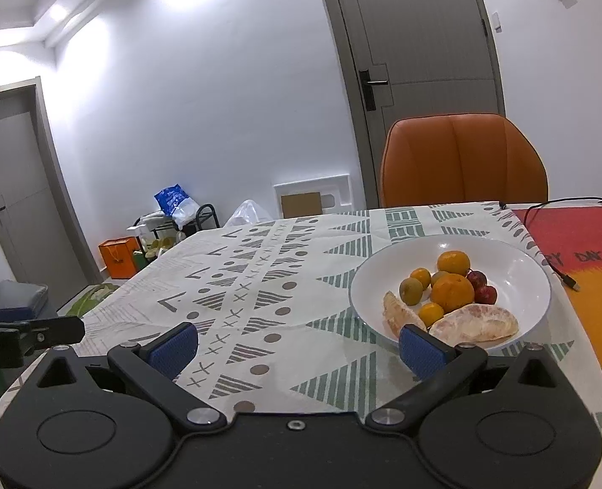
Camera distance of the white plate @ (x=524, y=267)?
27.6 centimetres
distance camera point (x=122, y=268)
237.8 centimetres
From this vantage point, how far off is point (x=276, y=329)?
33.6 centimetres
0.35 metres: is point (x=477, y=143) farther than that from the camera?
yes
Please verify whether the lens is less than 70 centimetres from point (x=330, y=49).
no
